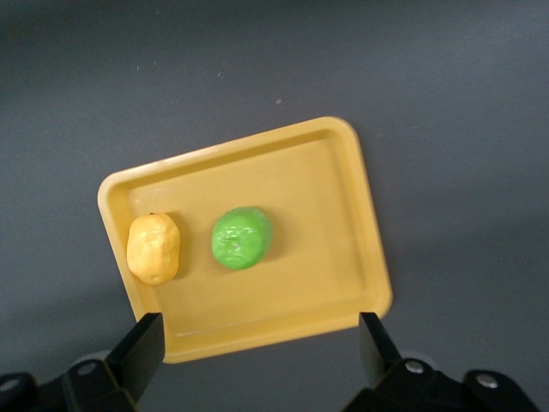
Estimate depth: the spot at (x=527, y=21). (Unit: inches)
15.1 in
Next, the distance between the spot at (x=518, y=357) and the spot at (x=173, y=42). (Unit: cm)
60.6 cm
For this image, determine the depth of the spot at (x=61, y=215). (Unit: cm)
43.9 cm
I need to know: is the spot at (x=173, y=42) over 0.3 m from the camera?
yes
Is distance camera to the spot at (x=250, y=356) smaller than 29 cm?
no
